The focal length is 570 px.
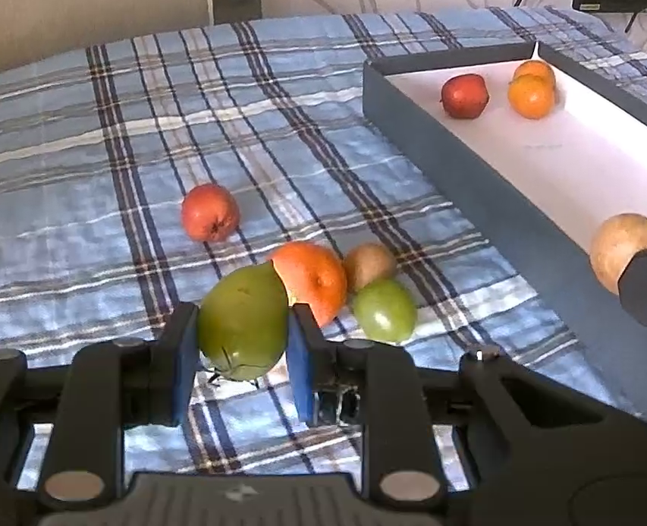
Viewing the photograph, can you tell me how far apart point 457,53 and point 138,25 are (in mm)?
325

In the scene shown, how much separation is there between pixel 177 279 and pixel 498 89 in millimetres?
300

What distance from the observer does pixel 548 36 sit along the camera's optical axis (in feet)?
1.760

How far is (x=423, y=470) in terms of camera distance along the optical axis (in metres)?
0.069

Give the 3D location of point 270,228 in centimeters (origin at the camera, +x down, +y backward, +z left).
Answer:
(-1.9, -30.8, 2.9)

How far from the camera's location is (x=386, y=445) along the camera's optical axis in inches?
3.00

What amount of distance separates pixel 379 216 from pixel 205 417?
0.152 metres

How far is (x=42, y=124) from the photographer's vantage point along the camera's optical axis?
0.371 metres

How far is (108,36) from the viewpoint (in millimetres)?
515

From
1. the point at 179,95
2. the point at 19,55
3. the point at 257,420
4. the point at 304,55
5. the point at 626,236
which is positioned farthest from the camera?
the point at 19,55

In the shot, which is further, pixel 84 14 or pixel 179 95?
pixel 84 14

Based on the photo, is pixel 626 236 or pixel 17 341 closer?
pixel 626 236

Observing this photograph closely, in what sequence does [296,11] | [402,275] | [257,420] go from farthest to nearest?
[296,11]
[402,275]
[257,420]

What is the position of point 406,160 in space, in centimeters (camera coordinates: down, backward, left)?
(-6.5, -36.0, -5.4)

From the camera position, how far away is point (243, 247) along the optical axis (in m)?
0.296

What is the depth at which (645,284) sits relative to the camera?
124 millimetres

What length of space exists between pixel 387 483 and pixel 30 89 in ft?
1.421

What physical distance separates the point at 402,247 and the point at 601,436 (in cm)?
22.9

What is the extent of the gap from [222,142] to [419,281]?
0.554 feet

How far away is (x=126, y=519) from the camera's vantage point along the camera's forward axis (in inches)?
2.09

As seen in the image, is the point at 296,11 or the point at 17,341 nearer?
the point at 17,341

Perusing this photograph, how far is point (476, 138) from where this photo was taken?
0.378 meters

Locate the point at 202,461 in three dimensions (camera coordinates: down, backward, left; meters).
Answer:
(0.078, -0.207, 0.044)
